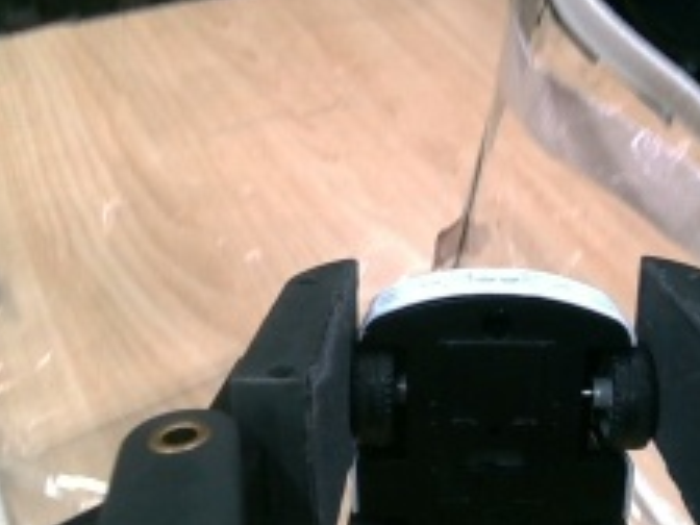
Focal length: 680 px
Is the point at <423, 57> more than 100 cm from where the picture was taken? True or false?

False

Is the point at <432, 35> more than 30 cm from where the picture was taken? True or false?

True

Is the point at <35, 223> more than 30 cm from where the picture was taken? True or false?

True

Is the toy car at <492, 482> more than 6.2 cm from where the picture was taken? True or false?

True

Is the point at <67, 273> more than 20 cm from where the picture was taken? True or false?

True

